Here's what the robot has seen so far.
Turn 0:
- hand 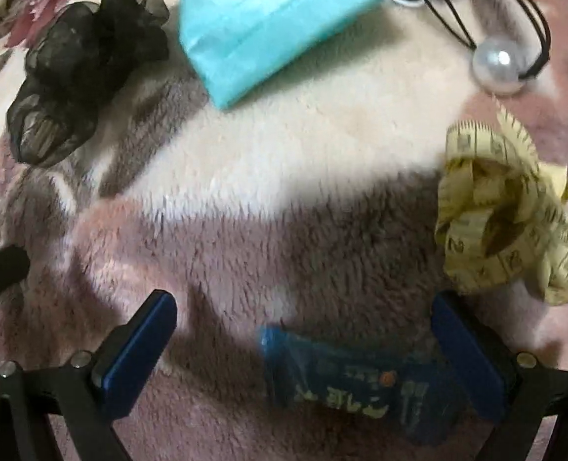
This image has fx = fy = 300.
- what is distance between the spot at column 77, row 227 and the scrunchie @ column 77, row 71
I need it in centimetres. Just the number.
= 8.3
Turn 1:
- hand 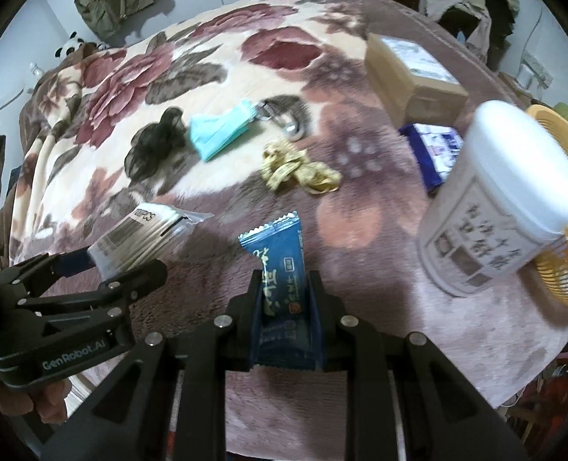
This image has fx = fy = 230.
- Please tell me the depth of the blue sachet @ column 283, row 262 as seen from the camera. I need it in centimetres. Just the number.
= 11.1
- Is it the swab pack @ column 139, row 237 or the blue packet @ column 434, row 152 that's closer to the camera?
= swab pack
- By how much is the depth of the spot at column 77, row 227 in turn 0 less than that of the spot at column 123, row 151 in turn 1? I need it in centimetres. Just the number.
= 21.6
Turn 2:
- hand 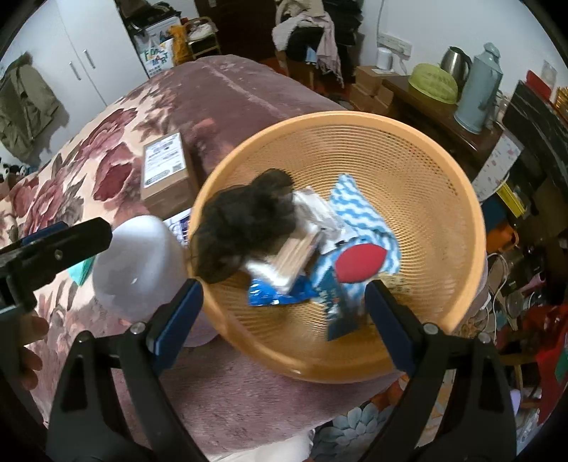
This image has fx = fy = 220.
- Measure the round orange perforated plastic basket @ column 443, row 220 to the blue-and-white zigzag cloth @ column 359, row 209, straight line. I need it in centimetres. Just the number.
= 10.3
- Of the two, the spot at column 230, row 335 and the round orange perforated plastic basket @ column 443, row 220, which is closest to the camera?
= spot at column 230, row 335
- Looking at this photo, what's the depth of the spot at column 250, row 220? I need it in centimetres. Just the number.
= 16.4
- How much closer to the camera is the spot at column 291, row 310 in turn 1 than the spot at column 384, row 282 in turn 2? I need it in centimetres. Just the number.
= 8.5
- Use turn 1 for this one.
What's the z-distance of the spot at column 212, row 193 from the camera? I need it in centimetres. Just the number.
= 25.7
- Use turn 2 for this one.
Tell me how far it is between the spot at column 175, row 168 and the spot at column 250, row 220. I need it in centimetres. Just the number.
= 21.8
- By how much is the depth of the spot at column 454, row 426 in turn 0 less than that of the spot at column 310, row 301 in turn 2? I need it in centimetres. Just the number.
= 14.5
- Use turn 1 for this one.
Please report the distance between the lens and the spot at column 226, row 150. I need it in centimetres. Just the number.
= 27.5
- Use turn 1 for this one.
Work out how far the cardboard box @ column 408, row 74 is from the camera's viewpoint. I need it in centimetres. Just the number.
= 18.5
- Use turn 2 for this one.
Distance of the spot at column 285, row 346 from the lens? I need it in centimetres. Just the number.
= 15.2
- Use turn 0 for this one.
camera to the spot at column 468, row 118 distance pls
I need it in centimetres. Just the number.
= 9.1
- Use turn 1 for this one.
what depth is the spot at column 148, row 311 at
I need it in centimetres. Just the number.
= 21.2
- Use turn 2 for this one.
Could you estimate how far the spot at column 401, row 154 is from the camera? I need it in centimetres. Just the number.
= 21.9
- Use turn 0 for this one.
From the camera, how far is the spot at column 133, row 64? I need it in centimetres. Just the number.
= 11.2
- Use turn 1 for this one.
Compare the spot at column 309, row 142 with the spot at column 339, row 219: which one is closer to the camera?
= spot at column 339, row 219
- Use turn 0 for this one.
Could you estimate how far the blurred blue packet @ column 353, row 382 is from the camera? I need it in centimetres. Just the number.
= 9.6
